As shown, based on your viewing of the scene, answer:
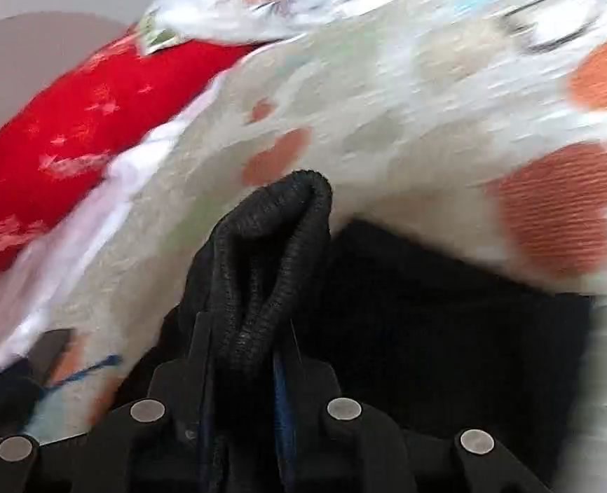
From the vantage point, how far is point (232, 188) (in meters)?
0.454

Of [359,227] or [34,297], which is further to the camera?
[34,297]

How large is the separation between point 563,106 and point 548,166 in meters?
0.052

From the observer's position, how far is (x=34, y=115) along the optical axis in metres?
0.779

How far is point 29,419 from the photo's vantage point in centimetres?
37.1

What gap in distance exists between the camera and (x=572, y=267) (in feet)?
0.591

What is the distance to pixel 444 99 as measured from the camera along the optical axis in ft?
1.072

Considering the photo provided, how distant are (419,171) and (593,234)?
0.137m

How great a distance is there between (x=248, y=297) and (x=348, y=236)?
5.39 inches

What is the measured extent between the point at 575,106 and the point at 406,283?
6.46 inches

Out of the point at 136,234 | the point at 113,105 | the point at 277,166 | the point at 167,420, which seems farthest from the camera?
the point at 113,105

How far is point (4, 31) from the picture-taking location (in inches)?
53.47

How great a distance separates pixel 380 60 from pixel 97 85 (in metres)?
0.617

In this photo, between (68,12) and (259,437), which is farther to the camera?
(68,12)

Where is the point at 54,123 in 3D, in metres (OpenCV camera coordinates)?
(-0.512, -0.254, 0.765)

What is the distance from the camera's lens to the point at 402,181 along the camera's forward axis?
0.298 meters

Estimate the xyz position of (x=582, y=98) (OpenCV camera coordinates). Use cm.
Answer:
(18.4, -8.9, 22.5)

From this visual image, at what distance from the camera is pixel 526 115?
0.826 ft

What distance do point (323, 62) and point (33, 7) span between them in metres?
1.757

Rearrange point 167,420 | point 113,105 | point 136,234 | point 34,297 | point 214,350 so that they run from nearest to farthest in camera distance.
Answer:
point 167,420
point 214,350
point 136,234
point 34,297
point 113,105

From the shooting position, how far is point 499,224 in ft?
0.731

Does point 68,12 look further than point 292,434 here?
Yes

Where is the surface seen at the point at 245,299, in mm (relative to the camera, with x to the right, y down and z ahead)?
(-14, 13, 108)
